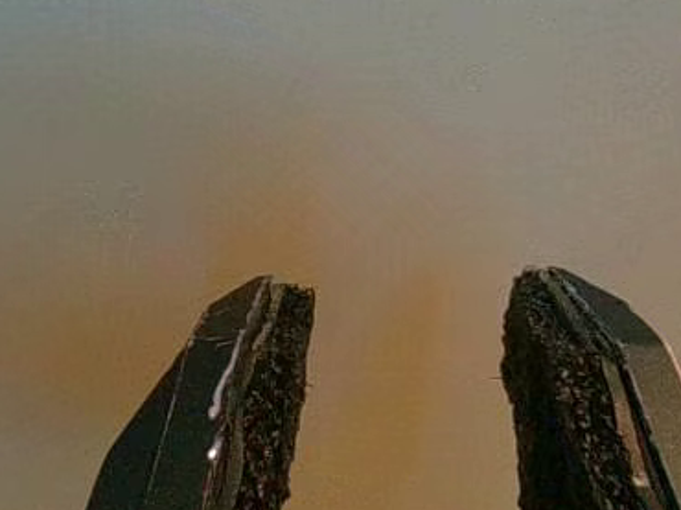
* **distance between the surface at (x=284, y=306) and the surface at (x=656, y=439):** 47 millimetres
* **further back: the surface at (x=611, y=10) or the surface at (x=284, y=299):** the surface at (x=611, y=10)
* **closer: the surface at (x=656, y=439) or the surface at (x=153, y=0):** the surface at (x=656, y=439)
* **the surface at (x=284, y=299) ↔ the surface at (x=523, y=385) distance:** 33 millimetres
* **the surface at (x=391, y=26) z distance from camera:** 124 millimetres
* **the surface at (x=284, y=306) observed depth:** 98 millimetres
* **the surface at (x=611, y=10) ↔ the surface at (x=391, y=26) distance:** 49 millimetres
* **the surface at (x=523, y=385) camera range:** 98 millimetres
